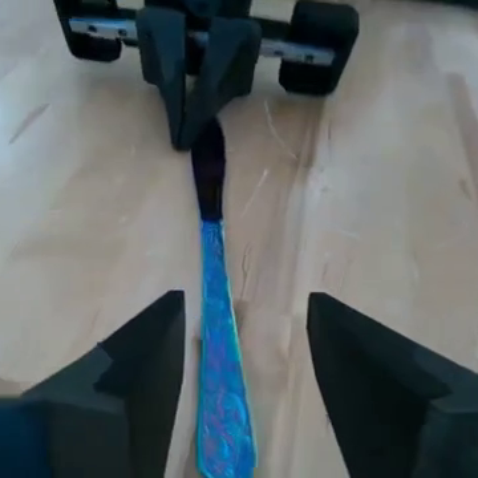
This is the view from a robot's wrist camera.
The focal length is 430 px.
TCP centering move for the iridescent blue-purple knife ... Left: 0.005 metres / down: 0.055 metres
fingertips to the iridescent blue-purple knife along approach axis ... 0.019 metres
